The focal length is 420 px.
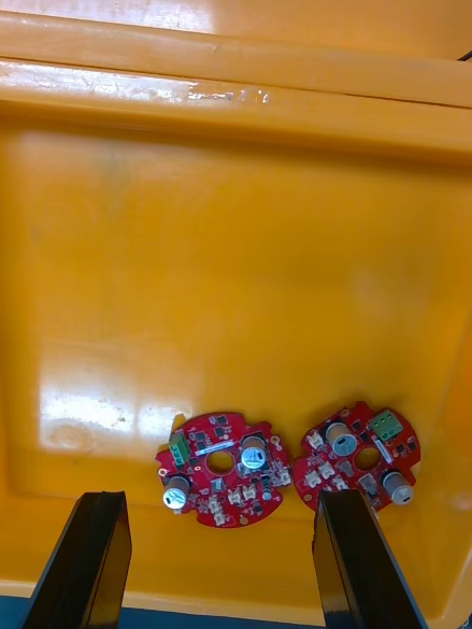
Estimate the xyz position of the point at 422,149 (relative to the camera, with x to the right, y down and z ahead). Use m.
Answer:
(0.076, -0.067, 0.172)

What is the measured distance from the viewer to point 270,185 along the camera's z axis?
0.235m

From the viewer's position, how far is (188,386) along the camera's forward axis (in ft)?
0.932

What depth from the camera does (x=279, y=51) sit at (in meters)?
0.157

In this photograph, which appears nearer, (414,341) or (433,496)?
(414,341)

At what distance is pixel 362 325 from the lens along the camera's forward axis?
0.266 metres

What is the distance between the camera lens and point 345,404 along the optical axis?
28.8 centimetres

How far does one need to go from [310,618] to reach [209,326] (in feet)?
0.651

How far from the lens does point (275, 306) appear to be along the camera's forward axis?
0.860 feet

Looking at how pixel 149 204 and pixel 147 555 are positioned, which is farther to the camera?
pixel 147 555

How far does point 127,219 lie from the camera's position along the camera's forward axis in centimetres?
24.2

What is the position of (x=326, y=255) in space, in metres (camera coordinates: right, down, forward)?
(0.053, -0.035, 0.250)

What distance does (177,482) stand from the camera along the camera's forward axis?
11.66 inches

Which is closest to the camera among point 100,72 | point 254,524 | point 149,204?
point 100,72

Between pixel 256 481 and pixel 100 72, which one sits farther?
pixel 256 481

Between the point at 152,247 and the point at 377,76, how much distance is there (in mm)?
146

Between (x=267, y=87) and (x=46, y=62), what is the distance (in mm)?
87

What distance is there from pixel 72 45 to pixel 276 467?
0.870 ft

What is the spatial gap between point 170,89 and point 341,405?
0.719ft

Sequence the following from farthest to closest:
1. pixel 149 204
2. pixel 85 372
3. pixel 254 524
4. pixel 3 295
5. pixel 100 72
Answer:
pixel 254 524
pixel 85 372
pixel 3 295
pixel 149 204
pixel 100 72

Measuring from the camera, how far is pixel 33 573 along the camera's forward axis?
27.4cm

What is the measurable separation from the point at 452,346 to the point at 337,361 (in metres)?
0.073

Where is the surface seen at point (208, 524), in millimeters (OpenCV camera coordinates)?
(-20, 153, 309)
